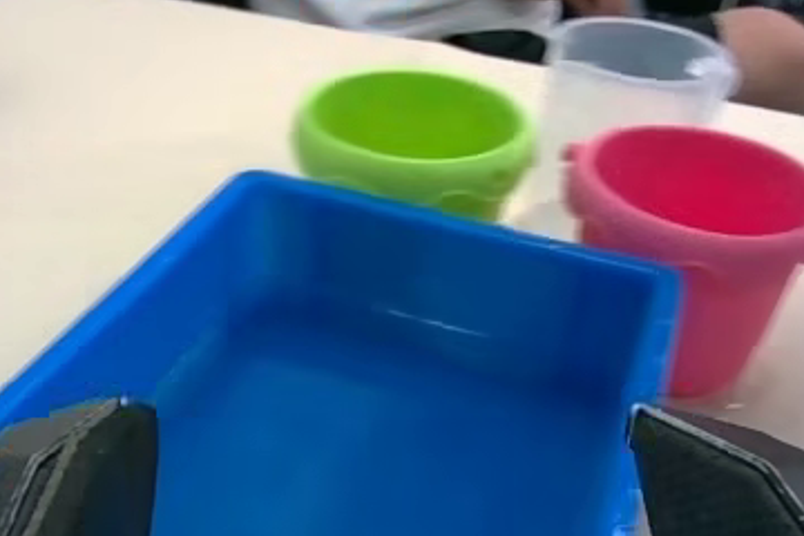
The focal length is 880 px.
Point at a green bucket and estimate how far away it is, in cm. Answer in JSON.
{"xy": [367, 119], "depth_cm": 42.5}
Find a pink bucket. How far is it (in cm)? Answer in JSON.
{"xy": [744, 197], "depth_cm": 38.5}
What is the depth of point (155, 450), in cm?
10.0
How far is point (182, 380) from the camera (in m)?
0.341
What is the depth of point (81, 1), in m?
0.749
